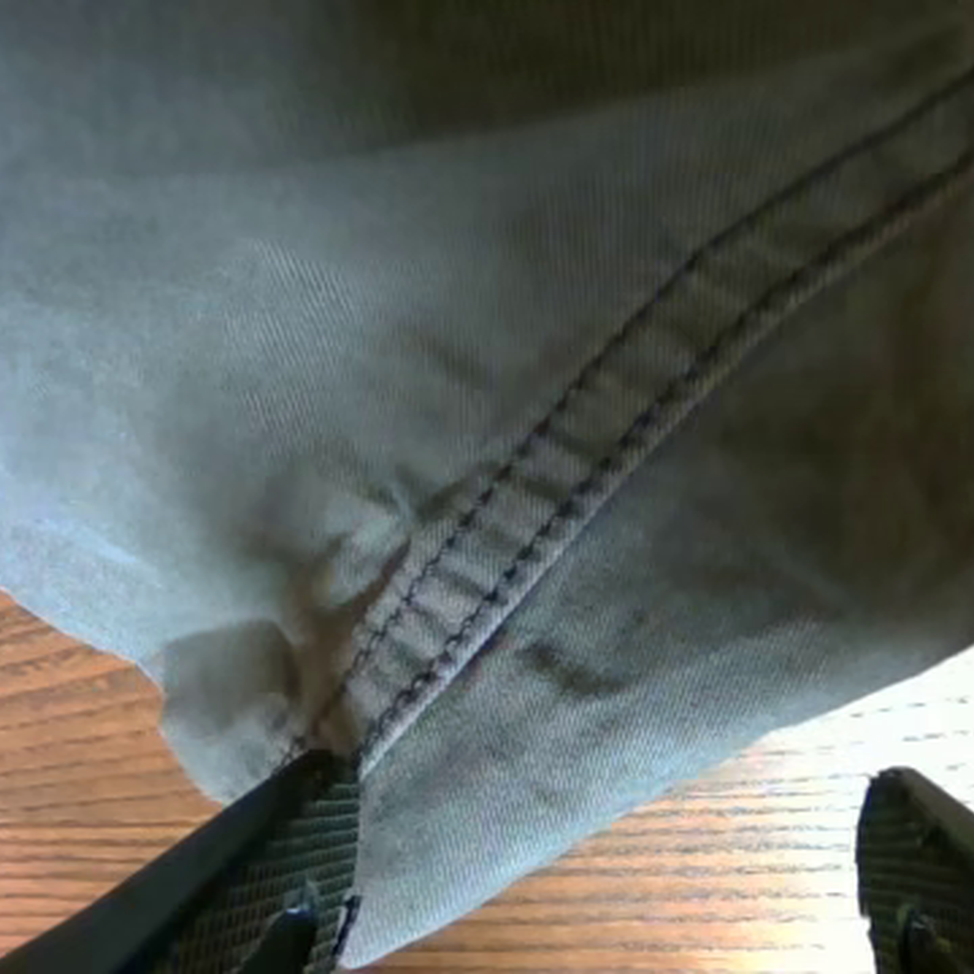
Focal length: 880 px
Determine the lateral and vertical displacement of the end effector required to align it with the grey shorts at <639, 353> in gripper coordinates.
Right 0.003 meters, then up 0.044 meters

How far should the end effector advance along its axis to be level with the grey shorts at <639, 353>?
0.019 meters

